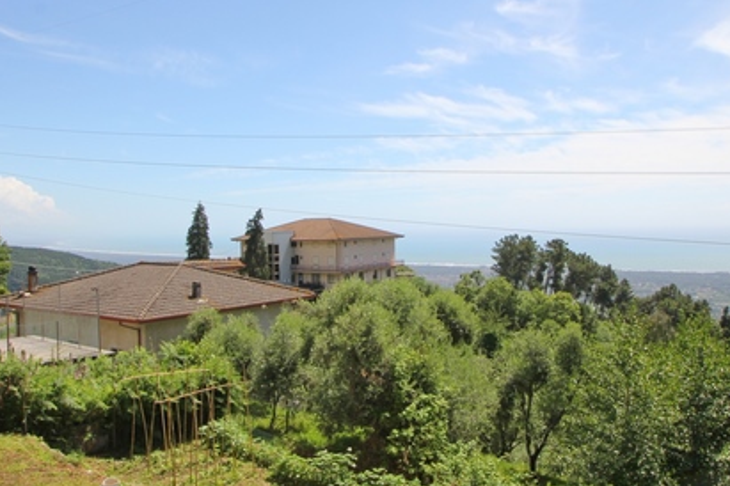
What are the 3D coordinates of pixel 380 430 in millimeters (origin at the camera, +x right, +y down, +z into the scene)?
(292, 3517, 11207)

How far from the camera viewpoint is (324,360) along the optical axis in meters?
13.3

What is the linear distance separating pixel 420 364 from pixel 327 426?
8.62ft

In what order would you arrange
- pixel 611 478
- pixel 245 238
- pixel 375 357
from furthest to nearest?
pixel 245 238, pixel 375 357, pixel 611 478

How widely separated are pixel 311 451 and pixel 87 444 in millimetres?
4273

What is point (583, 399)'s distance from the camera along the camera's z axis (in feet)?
40.7

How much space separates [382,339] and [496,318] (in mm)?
27671

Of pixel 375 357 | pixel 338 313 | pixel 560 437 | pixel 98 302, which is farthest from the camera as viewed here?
pixel 98 302

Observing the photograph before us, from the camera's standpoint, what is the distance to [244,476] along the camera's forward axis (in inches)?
385

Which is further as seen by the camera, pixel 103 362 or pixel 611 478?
pixel 103 362

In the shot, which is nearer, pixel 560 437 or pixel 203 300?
pixel 560 437

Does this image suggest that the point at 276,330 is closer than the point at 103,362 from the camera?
No

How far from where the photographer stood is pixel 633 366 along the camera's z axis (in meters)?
11.1

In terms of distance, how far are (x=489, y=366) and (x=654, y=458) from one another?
11671mm

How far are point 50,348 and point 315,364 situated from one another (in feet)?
31.9

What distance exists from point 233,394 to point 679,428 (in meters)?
9.20

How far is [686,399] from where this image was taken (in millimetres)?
10316

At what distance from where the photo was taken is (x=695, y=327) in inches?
487

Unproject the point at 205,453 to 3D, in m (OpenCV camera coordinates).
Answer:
(-2.83, 3.74, 10.55)

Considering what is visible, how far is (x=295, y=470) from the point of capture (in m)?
9.64

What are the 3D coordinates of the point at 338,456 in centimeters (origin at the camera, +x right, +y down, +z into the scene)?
(-42, 336, 937)

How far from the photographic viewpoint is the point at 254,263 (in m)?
47.9

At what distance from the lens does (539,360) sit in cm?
1941
